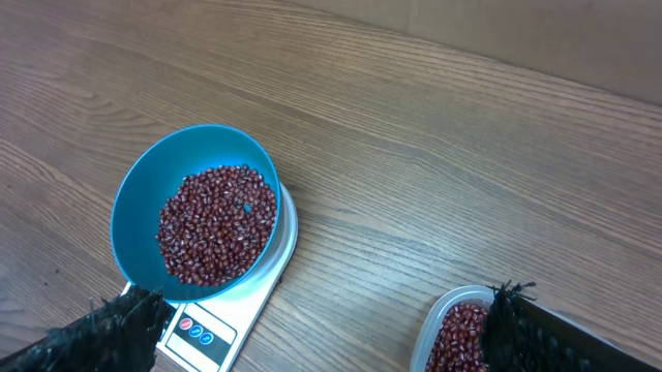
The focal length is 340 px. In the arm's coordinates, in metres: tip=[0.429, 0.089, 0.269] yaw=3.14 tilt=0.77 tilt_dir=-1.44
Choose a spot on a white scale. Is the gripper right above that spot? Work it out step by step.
White scale: pixel (208, 329)
Going straight down, the gripper lands at: (362, 302)
Offset right in the image: about -0.162 m
Offset up in the image: about -0.027 m
Image right, in the arm's axes = (cos(yaw), sin(yaw)) = (cos(3.14), sin(3.14)) = (-1.000, 0.002)
Image up, in the arm's axes = (-sin(yaw), cos(yaw)) = (-0.002, -1.000)
Move = offset right * image right + offset up * image up = -0.162 * (-1.000, 0.002) + (-0.027) * (-0.002, -1.000) = (0.162, 0.027) m
Target = tip + move = (0.429, 0.089) + (0.162, 0.027) = (0.591, 0.116) m
Distance to move = sqrt(0.162^2 + 0.027^2) = 0.164 m
Lined up (within 0.02 m)? 0.164 >= 0.02, so no
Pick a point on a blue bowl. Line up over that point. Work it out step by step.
Blue bowl: pixel (201, 148)
Going straight down, the gripper lands at: (362, 302)
Offset right in the image: about -0.163 m
Offset up in the image: about 0.155 m
Image right, in the arm's axes = (cos(yaw), sin(yaw)) = (cos(3.14), sin(3.14)) = (-1.000, 0.002)
Image up, in the arm's axes = (-sin(yaw), cos(yaw)) = (-0.002, -1.000)
Move = offset right * image right + offset up * image up = -0.163 * (-1.000, 0.002) + 0.155 * (-0.002, -1.000) = (0.163, -0.155) m
Target = tip + move = (0.429, 0.089) + (0.163, -0.155) = (0.592, -0.066) m
Distance to move = sqrt(0.163^2 + (-0.155)^2) = 0.225 m
Already lined up (within 0.02 m)? 0.225 >= 0.02, so no
